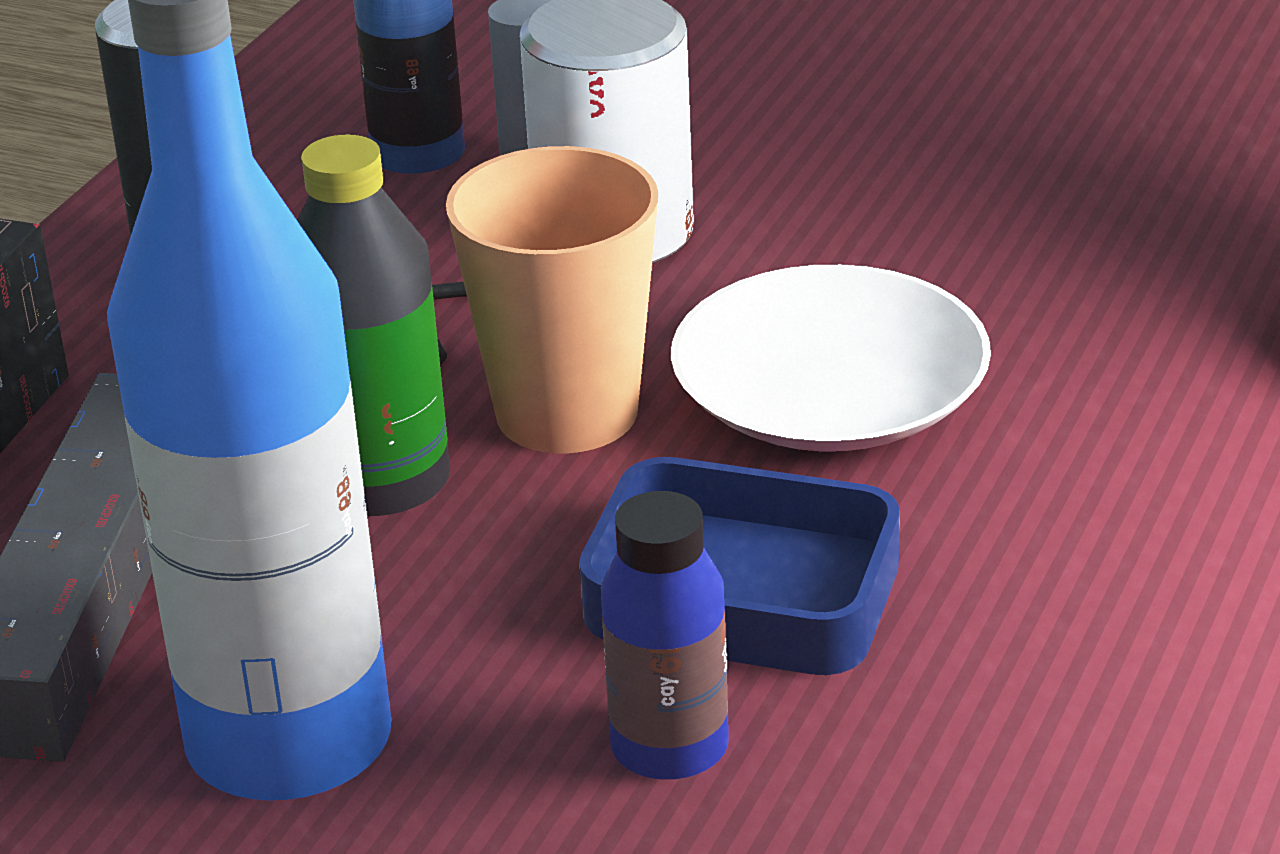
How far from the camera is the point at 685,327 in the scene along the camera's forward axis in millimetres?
1191

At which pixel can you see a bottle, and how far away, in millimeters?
[664, 640], 961 millimeters

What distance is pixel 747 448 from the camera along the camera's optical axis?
1.162m

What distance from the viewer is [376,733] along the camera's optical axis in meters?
1.009

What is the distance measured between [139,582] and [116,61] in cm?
24.8

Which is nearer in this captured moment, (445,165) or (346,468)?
(346,468)

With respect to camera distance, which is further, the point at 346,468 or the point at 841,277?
the point at 841,277

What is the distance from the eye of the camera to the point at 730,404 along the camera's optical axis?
1176mm

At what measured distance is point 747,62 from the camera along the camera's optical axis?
4.729ft

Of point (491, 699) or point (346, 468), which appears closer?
point (346, 468)

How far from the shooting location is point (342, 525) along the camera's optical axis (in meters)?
0.951

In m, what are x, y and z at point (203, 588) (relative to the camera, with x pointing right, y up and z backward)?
(-0.147, -0.054, -0.946)

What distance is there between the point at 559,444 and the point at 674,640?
0.215 m

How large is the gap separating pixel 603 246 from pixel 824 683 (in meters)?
0.195

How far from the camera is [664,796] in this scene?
0.991 metres

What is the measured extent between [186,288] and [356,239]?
0.191 metres

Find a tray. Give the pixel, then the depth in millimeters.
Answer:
[774,559], 1095 millimeters

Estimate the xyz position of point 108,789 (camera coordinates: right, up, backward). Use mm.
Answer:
(-191, -130, -1006)

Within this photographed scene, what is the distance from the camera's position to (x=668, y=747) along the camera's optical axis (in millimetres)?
989
